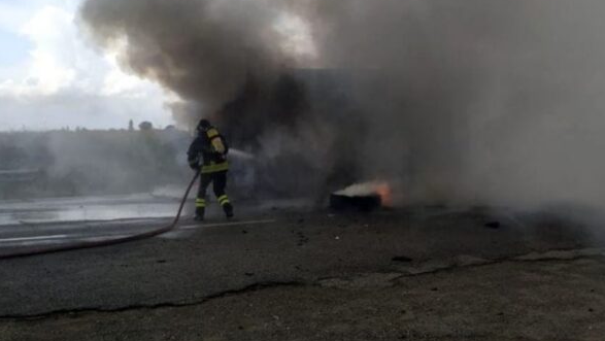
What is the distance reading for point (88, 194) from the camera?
14267 millimetres

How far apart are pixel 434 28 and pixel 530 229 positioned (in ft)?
17.8

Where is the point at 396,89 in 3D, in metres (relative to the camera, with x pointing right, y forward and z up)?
(1.99, 13.05, 1.73)

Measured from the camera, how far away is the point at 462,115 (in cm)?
1321

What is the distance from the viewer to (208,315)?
458 centimetres

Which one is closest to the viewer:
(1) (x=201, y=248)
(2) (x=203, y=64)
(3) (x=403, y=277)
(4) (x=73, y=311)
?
(4) (x=73, y=311)

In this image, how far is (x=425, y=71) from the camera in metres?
12.9

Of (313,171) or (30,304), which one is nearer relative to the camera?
(30,304)

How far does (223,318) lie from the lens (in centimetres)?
451

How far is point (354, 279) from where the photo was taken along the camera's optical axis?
18.7 feet

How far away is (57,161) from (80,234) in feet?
31.0

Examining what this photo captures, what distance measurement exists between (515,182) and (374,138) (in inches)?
119

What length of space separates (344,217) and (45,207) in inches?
223

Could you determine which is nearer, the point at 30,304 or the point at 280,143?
the point at 30,304

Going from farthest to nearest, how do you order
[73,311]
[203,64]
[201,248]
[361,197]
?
[203,64] > [361,197] > [201,248] > [73,311]

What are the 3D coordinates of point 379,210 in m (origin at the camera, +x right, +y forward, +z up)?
(1.34, 10.75, -0.69)

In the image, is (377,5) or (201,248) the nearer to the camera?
(201,248)

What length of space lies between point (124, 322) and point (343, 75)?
957cm

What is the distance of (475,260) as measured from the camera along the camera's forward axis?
262 inches

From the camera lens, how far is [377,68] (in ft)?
42.7

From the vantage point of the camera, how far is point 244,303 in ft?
16.1

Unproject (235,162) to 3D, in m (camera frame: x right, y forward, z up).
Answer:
(-1.45, 13.29, 0.18)

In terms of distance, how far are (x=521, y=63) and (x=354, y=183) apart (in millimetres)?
4247
